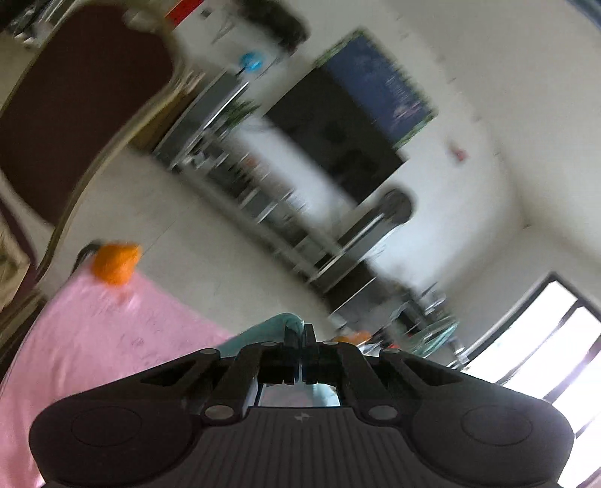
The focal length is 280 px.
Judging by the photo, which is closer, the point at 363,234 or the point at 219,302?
the point at 219,302

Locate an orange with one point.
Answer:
(113,263)

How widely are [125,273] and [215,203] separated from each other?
2035mm

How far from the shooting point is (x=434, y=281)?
3131mm

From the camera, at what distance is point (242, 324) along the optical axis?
5.028 feet

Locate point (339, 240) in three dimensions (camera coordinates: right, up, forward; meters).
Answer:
(0.352, 0.258, 2.763)

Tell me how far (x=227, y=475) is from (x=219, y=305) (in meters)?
1.523

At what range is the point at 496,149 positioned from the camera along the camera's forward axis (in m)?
2.447

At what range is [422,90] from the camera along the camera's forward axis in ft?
7.080

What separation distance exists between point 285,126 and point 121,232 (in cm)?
165.7

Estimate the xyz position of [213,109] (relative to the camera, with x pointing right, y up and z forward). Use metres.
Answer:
(-0.726, 1.269, 1.928)

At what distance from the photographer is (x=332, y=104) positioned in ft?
7.127

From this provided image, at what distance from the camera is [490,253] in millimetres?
3048

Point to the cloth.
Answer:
[271, 329]

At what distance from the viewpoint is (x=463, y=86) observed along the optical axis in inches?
82.19

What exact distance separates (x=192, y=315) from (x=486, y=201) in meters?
3.297

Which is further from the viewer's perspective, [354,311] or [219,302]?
[354,311]

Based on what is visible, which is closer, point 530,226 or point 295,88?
point 295,88

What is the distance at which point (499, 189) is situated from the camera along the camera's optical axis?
266.8 centimetres
